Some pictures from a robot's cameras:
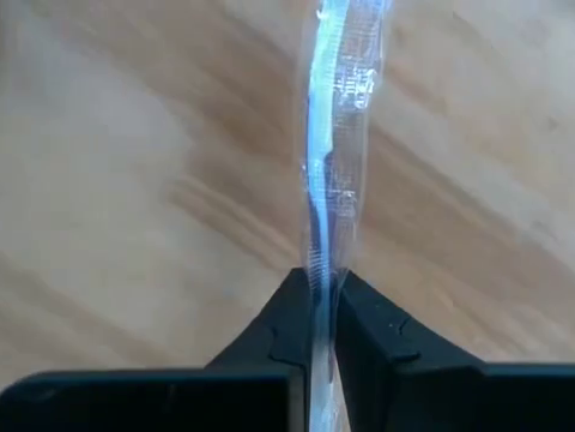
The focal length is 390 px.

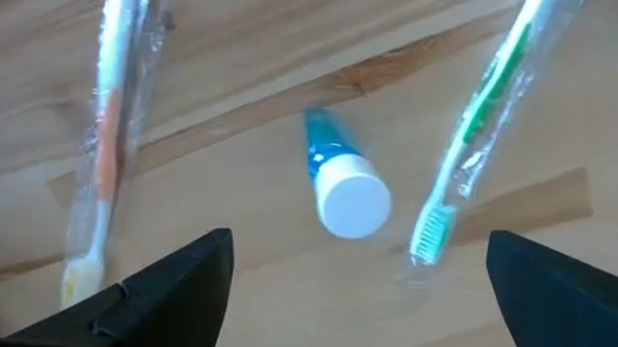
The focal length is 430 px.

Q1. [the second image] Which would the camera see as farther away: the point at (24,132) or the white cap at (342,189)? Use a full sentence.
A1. Comparing the point at (24,132) with the white cap at (342,189), the object at greater depth is the point at (24,132).

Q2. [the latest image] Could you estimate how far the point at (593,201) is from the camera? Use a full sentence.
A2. The z-distance from the camera to the point at (593,201) is 23.2 cm.

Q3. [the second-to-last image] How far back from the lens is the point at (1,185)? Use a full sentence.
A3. The z-distance from the camera to the point at (1,185) is 12.8 cm.

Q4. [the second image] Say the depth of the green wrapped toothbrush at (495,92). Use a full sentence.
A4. Measured from the camera, the green wrapped toothbrush at (495,92) is 20.4 cm away.

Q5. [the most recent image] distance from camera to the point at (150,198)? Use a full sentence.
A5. The scene depth at the point at (150,198) is 22.7 cm.

